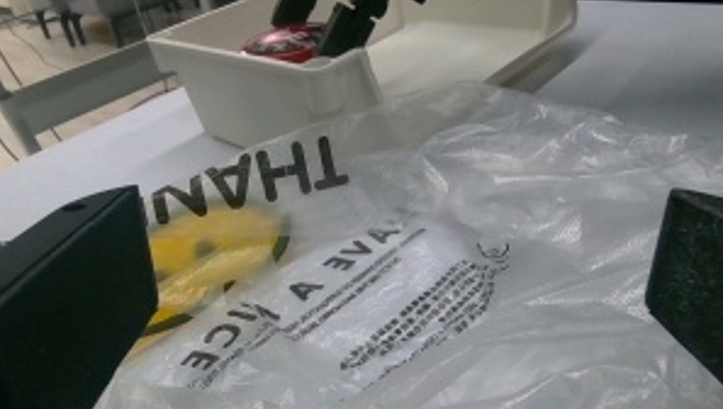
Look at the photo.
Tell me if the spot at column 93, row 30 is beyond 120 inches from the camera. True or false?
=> false
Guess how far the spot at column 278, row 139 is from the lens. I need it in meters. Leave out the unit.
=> 0.273
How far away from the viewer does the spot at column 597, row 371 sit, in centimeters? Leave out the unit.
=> 13.7
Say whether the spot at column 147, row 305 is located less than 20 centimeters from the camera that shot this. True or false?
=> true
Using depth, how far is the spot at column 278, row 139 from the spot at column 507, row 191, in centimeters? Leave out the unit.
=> 11.7
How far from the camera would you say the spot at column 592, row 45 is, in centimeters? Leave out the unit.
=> 46.7
